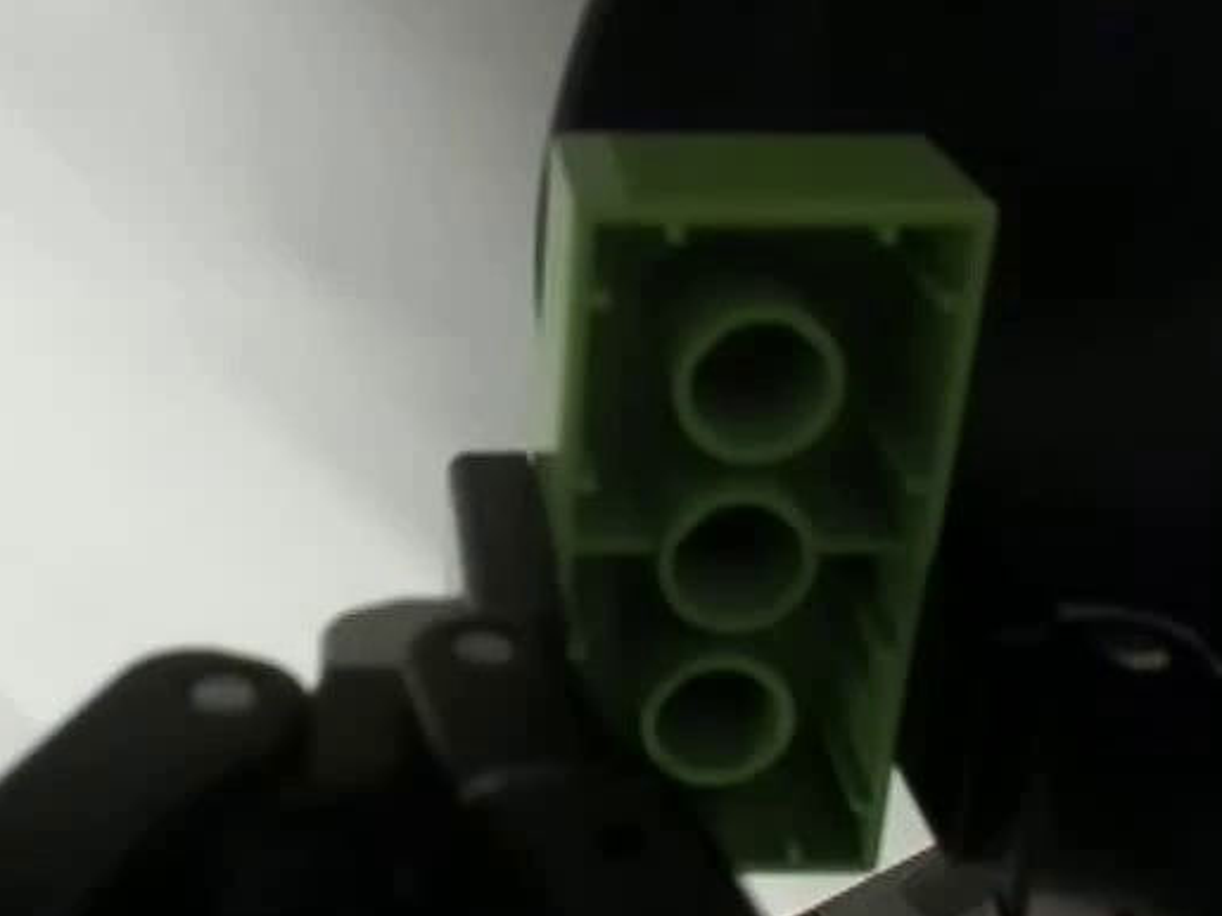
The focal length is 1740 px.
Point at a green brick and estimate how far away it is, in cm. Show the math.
Location: (760, 259)
Endpoints: (549, 501), (945, 501)
Apparent span = 945 - 549 = 396 px
True span ≈ 3.1 cm
Distance from the camera = focal length × true span / apparent span = 1740 × 3.1 / 396 = 13.6 cm
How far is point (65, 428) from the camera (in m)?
0.294
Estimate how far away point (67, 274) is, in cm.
27.8
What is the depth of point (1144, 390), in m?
0.253
